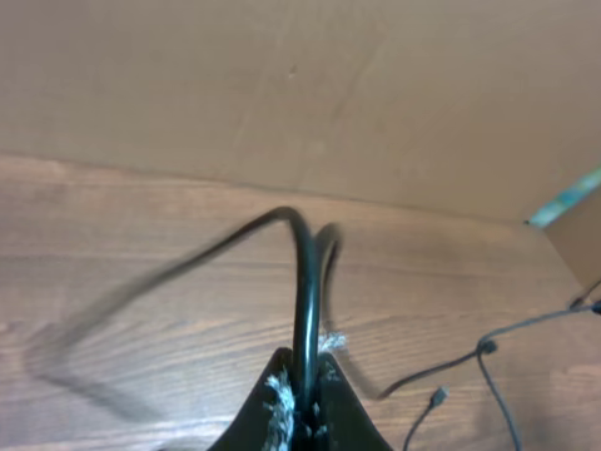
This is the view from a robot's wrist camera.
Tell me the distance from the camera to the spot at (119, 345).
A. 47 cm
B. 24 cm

A. 47 cm

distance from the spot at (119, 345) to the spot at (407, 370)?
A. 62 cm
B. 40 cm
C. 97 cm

B. 40 cm

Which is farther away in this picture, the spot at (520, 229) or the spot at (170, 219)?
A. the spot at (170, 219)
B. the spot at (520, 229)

B. the spot at (520, 229)

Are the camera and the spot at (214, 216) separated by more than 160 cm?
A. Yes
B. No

B. No

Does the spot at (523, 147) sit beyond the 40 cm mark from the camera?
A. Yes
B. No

A. Yes

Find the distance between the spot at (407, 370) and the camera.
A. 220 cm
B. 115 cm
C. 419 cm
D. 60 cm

D. 60 cm

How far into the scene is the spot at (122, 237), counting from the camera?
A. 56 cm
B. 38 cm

A. 56 cm

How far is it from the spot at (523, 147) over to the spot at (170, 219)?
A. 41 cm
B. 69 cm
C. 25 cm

B. 69 cm

